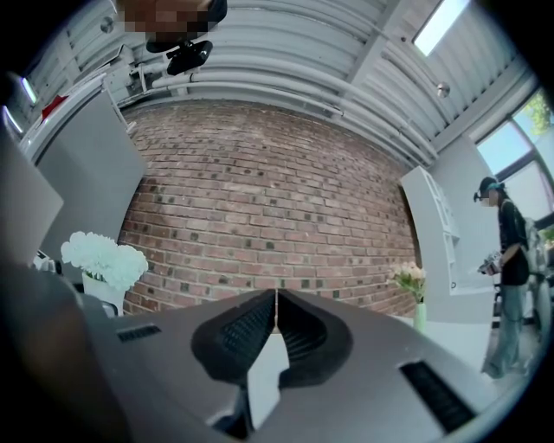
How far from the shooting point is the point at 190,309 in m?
0.061

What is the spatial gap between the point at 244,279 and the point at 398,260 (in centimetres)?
109.8

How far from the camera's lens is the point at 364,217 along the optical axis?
82.1cm

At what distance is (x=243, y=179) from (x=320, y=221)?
1.645ft

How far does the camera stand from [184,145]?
27.74 inches

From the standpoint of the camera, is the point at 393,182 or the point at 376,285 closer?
the point at 376,285

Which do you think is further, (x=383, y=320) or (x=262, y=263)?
(x=262, y=263)

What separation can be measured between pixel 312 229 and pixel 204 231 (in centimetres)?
55.4

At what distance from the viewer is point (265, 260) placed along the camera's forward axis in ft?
1.952

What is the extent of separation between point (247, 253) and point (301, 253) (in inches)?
10.53

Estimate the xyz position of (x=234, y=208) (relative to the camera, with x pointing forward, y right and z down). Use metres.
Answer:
(0.643, -0.225, -0.067)

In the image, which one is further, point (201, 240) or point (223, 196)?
point (223, 196)

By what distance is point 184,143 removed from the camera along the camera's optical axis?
27.99 inches

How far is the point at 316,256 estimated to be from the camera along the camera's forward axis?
652 millimetres

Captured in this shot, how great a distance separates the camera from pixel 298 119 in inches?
41.71

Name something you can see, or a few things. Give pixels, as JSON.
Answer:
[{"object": "flowers", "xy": [104, 256]}]

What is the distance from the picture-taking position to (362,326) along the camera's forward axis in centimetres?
4.7

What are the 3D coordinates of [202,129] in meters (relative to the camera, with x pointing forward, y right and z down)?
(0.783, -0.567, -0.700)
